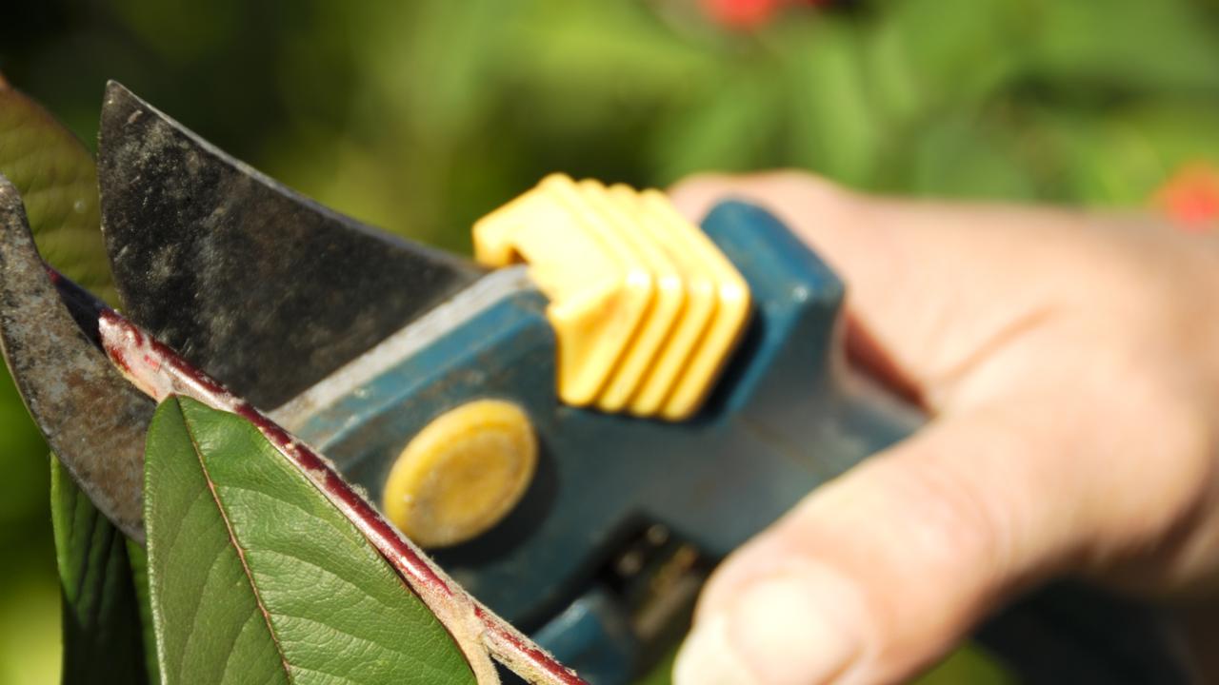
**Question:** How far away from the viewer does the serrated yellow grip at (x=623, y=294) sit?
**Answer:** 8.3 in

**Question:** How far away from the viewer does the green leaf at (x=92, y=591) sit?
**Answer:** 7.5 in

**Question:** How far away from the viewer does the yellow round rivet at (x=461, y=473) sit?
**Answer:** 8.4 in

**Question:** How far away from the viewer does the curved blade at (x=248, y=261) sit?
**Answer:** 7.8 in

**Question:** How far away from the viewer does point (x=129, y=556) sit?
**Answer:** 7.8 in

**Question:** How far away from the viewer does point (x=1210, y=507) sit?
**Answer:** 11.5 in

